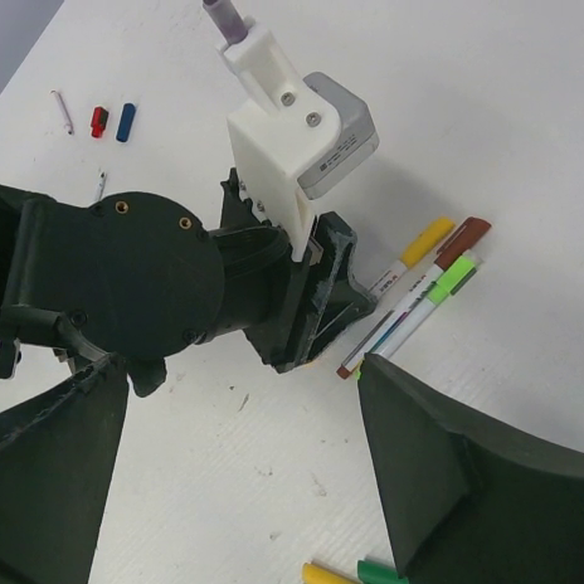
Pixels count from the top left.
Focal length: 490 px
<question>Is the yellow cap at (443,225) on the gripper's right or left side?</question>
<answer>Right.</answer>
<question>Quick one: lateral offset from the jaws to the red pen cap at (475,227), in inches?</question>
<answer>Right 5.9 in.</answer>
<question>Could you estimate how far the yellow cap at (443,225) is from the camera, in inches?</question>
<answer>13.1 in.</answer>
